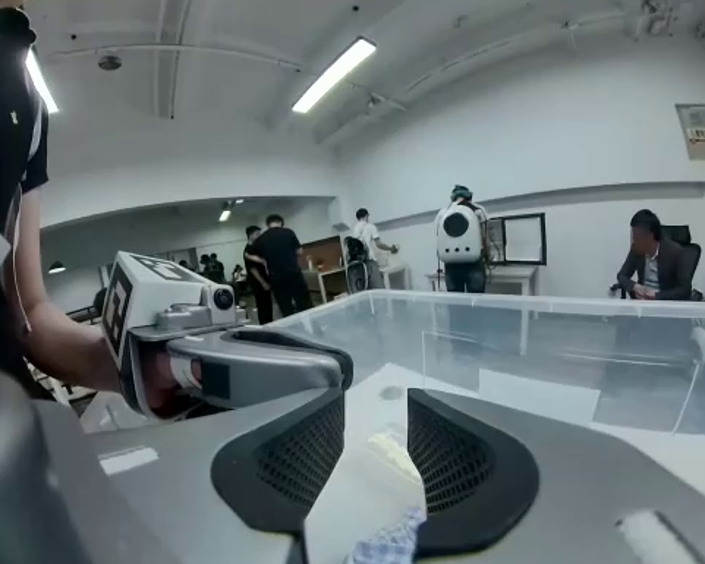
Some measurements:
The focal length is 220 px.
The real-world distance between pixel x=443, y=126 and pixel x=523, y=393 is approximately 3.1 meters.
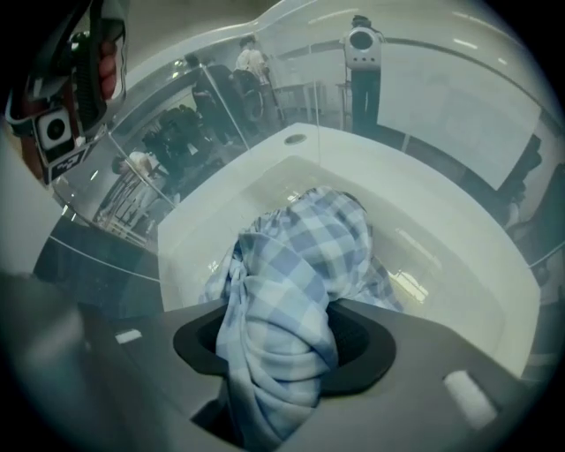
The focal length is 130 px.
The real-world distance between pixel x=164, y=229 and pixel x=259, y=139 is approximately 0.4 meters.
